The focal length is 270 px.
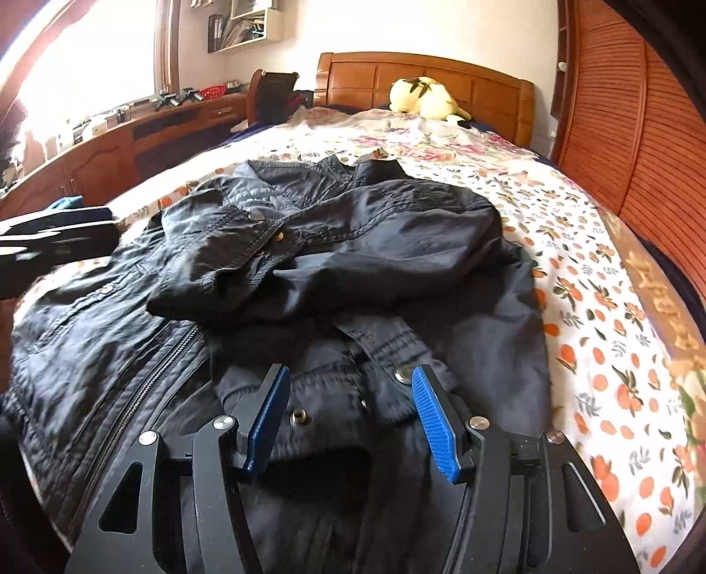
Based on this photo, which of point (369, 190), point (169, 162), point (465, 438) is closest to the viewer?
point (465, 438)

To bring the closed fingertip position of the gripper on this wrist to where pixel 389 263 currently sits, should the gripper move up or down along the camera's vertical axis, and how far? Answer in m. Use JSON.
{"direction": "up", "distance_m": 0.067}

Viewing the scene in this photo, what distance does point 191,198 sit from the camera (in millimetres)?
377

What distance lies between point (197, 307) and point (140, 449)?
0.429 ft

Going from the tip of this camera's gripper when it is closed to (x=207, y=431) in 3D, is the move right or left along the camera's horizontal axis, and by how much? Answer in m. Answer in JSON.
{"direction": "left", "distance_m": 0.045}

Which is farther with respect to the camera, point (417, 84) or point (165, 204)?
point (417, 84)

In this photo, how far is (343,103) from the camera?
1423 millimetres

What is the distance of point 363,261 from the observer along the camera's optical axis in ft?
0.702

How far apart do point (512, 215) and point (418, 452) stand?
491 mm

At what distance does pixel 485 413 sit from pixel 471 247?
0.160 m

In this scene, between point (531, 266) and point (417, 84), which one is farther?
point (417, 84)

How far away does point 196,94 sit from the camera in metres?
1.108

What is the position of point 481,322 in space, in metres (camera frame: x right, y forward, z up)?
(0.114, 0.220, -0.018)

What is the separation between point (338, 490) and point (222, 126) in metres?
1.853

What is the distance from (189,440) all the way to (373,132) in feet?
4.121

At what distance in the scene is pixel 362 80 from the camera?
1308 millimetres

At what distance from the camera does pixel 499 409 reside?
0.157 meters

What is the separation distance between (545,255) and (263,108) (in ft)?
4.462

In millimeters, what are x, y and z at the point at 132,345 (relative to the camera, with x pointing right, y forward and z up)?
(-193, 181, -38)

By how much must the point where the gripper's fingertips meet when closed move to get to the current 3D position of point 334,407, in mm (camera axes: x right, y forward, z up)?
(-10, 10, -21)

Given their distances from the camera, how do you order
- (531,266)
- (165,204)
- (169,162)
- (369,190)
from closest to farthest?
(531,266)
(369,190)
(165,204)
(169,162)

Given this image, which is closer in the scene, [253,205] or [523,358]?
[523,358]

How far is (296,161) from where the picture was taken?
60.2 cm

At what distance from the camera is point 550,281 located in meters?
0.305

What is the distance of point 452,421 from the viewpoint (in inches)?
3.03

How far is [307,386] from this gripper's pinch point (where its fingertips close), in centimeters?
3.9

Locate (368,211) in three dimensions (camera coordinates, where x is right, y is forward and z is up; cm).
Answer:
(1.9, 28.5, 9.8)
